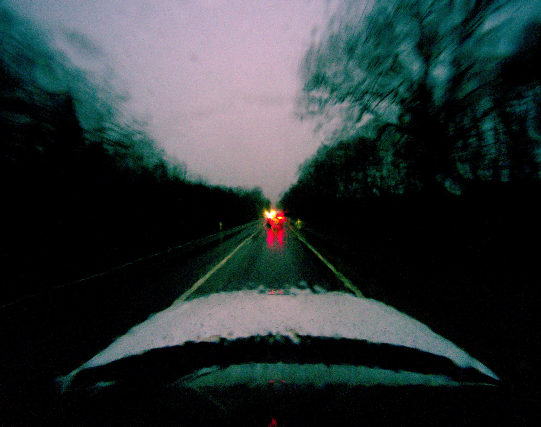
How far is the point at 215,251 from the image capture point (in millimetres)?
8606

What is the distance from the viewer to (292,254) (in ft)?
24.9

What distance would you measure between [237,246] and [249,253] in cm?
153

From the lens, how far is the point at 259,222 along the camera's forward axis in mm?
22876

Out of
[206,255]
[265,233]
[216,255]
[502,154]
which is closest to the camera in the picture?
[216,255]

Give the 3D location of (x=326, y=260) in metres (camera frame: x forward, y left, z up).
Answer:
(6.51, -1.67, -1.53)

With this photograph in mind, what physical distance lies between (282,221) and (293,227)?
7.04ft

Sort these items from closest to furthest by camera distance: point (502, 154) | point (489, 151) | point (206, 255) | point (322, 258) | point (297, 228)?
point (322, 258), point (206, 255), point (502, 154), point (489, 151), point (297, 228)

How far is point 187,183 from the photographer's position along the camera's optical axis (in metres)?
29.1

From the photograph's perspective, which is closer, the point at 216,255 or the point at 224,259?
the point at 224,259

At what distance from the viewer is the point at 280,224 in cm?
2283

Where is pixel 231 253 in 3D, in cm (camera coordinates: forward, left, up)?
(796, 166, -160)

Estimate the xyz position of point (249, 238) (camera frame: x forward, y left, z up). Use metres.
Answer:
(13.11, 1.60, -1.65)

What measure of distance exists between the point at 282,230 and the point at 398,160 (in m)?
12.8

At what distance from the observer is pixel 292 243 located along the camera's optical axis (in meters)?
10.0

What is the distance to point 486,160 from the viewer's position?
1048 centimetres

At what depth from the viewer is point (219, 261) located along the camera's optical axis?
253 inches

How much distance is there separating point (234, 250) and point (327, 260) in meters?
3.90

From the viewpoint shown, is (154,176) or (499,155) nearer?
(499,155)

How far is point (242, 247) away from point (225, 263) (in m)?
3.42

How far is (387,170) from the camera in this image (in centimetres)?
1753

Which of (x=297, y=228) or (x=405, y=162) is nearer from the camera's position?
(x=405, y=162)

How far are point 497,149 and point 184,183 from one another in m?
30.7
